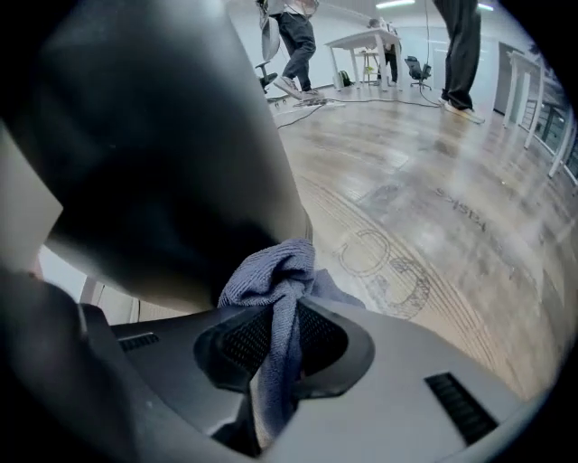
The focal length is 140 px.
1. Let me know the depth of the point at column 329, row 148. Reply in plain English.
About 30.6 cm from the camera.
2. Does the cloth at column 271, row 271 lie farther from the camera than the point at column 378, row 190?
no
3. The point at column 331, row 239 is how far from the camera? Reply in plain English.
16.6 cm.
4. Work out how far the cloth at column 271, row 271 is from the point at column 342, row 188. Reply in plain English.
Around 18.2 cm, point to point.
